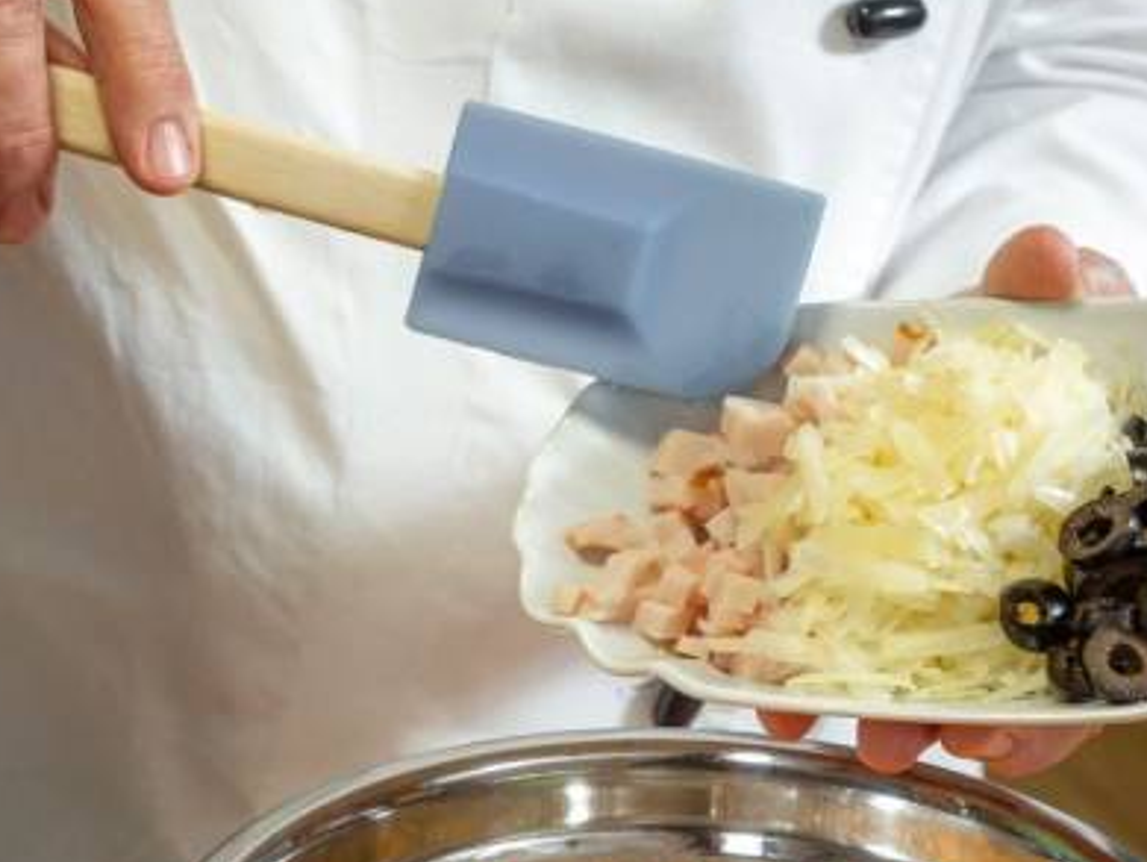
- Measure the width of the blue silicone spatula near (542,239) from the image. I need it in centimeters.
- Around 5.8 centimeters across.
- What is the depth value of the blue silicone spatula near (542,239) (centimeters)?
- I'd estimate 93.4 centimeters.
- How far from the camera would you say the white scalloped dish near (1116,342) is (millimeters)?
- Approximately 1007 millimeters.
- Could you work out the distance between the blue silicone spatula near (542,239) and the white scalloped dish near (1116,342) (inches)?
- About 6.8 inches apart.
